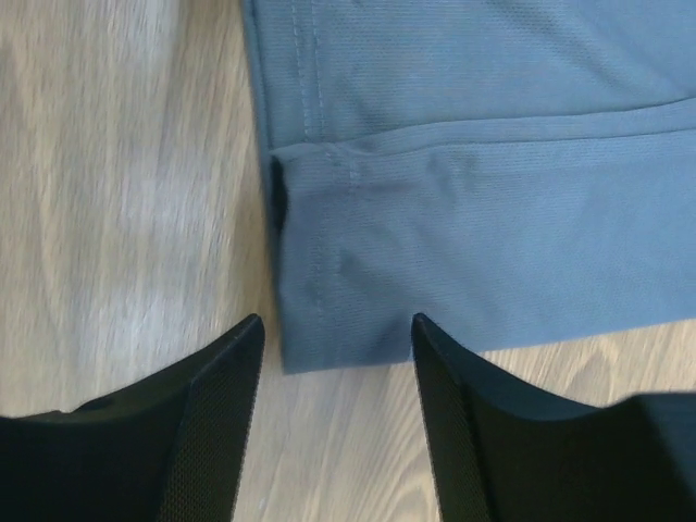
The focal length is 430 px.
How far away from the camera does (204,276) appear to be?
0.15m

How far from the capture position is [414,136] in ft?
0.50

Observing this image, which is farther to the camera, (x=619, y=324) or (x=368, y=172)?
(x=619, y=324)

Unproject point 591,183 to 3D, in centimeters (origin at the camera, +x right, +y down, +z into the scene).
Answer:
(9.5, -3.2, 16.7)

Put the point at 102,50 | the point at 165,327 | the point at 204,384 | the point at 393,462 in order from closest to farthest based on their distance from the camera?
1. the point at 204,384
2. the point at 102,50
3. the point at 165,327
4. the point at 393,462

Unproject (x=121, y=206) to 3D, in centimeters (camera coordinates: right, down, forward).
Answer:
(-7.8, -1.9, 14.3)

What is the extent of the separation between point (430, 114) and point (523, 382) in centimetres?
10.1

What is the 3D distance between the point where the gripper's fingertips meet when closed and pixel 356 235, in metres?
0.03

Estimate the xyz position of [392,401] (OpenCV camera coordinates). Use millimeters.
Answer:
(17, 57, 176)

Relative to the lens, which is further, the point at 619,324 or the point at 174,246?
the point at 619,324

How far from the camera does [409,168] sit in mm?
155

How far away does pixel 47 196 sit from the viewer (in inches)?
5.47

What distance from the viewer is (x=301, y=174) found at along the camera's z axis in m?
0.15

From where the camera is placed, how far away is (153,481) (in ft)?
0.22

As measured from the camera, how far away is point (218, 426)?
0.10m

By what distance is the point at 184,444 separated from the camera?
80 mm

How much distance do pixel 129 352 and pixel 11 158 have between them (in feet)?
0.24

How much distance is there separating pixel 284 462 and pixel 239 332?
82mm

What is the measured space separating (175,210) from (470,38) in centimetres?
11.8

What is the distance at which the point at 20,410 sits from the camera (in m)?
0.15

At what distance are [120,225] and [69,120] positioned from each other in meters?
0.04

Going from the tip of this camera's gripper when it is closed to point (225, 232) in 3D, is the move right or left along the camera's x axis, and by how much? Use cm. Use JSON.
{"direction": "left", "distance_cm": 3.8}

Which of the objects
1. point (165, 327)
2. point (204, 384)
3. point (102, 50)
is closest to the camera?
point (204, 384)

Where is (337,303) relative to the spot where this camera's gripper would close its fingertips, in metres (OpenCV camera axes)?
(0.001, -0.004, 0.013)

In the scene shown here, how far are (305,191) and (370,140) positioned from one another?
0.096 feet

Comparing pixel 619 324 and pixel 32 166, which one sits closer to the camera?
pixel 32 166

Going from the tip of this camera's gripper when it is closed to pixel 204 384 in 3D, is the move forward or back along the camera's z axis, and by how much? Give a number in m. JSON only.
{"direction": "back", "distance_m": 0.058}
